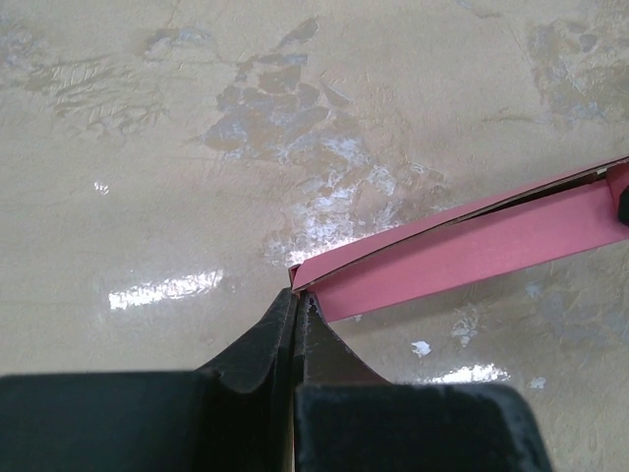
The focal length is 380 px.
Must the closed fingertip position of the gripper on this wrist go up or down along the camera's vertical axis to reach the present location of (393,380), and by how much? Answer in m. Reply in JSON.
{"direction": "down", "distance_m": 0.057}

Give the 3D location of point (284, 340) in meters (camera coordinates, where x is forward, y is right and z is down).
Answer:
(0.096, -0.009, 0.025)

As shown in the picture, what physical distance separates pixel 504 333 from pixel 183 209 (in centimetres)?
20.9

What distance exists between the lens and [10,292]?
22.7 centimetres

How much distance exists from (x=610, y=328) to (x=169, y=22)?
34.8 centimetres

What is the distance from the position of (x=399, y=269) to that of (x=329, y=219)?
0.099m

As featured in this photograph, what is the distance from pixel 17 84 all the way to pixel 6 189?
0.074 meters

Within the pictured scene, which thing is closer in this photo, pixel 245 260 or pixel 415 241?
pixel 415 241

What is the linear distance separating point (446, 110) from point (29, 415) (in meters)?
0.266

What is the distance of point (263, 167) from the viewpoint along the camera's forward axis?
244 millimetres

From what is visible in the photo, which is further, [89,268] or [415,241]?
[89,268]

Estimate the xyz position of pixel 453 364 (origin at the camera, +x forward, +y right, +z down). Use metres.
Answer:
(0.223, 0.077, 0.073)

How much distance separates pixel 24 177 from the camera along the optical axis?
0.241 m

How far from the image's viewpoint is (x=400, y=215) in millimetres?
238

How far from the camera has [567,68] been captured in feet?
0.854

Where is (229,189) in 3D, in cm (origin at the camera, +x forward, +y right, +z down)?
(24.1, -5.7, -3.1)

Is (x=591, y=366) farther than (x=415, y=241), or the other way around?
(x=591, y=366)

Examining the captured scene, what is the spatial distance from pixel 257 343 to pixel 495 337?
0.594 ft

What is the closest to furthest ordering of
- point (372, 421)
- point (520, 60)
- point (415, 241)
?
point (372, 421)
point (415, 241)
point (520, 60)

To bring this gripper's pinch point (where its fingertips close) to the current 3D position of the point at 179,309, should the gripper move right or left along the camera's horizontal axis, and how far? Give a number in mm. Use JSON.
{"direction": "left", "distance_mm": 76}

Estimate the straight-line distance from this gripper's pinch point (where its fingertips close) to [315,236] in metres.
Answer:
0.092

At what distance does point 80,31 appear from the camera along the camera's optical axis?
0.261 m

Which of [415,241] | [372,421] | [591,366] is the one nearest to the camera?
[372,421]

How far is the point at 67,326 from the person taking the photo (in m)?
0.224

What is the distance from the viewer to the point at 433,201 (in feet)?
0.791

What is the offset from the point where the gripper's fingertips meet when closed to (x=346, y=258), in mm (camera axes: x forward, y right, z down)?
(0, 18, -17)

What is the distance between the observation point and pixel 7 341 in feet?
0.728
